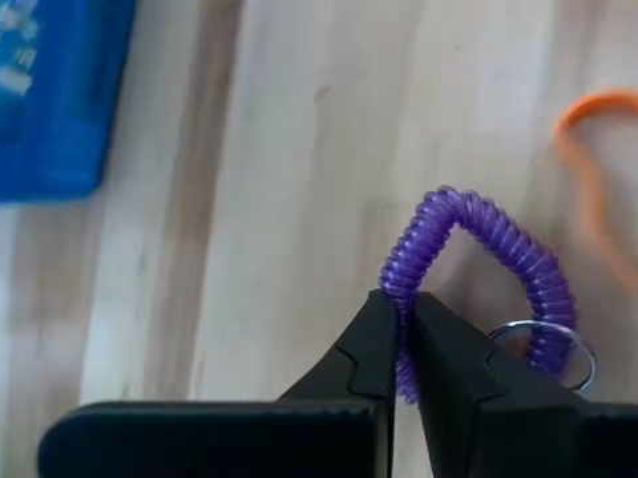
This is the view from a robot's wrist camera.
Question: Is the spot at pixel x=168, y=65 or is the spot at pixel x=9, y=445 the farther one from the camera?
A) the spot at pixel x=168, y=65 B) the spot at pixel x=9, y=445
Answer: B

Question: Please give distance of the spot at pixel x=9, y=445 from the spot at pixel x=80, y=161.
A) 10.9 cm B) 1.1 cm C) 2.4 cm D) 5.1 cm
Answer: A

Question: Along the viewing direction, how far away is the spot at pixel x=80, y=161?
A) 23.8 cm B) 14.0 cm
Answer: B

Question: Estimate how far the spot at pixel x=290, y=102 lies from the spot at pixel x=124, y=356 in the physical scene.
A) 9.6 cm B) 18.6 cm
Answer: A

